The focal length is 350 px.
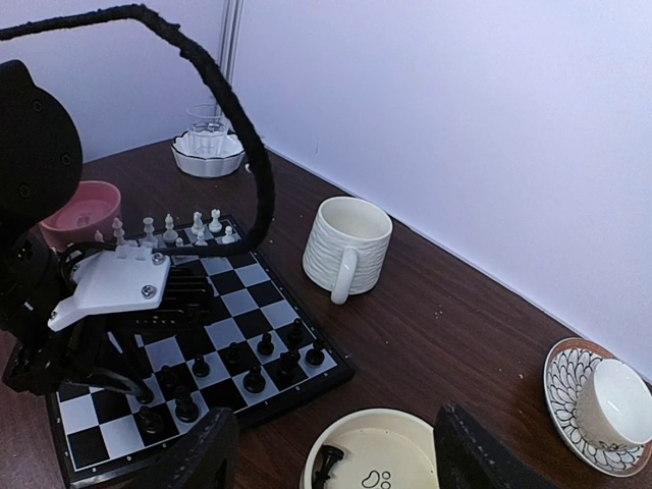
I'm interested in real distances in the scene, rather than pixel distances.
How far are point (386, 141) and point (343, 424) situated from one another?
18.64 inches

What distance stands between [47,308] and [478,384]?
0.402 meters

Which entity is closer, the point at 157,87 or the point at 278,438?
the point at 278,438

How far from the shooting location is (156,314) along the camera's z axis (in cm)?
16.1

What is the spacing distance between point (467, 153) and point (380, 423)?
1.370 ft

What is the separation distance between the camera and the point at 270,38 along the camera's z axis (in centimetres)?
65.2

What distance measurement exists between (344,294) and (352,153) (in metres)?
0.352

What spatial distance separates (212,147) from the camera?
59.7 centimetres

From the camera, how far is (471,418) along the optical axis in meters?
0.079

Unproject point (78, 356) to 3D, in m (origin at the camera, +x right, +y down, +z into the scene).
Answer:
(-0.140, 0.064, 0.150)

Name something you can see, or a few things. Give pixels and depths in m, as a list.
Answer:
- cream bowl (392, 453): 0.258 m

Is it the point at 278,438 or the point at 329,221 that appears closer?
the point at 278,438

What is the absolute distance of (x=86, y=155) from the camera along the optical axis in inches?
22.67

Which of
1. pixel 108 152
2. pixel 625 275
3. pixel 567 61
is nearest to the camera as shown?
pixel 567 61

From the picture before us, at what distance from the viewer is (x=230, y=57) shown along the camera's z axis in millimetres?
733

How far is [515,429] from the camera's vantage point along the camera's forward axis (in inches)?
11.88

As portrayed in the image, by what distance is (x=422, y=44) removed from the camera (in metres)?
0.480

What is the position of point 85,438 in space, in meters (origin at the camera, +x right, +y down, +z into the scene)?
(-0.196, 0.157, 0.195)
